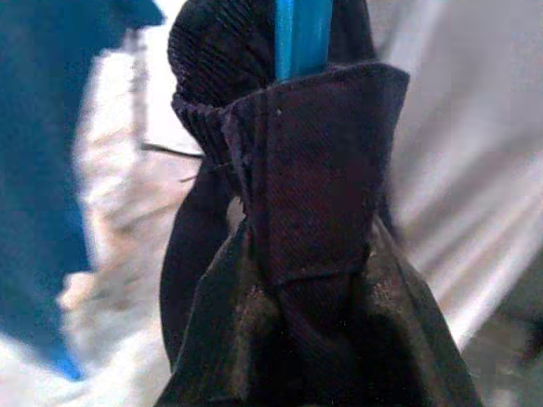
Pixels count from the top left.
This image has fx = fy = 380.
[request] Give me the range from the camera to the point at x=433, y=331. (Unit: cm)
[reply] It's 5.8 cm away.
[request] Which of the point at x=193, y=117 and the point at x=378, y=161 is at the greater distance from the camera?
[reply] The point at x=193, y=117 is more distant.
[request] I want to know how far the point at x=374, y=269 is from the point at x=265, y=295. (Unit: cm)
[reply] Approximately 1.9 cm.
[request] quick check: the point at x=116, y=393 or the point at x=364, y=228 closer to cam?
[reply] The point at x=364, y=228, I think.
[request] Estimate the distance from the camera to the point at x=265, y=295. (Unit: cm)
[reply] Roughly 6.1 cm.
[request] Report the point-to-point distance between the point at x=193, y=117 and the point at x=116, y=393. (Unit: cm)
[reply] I get 76.4 cm.
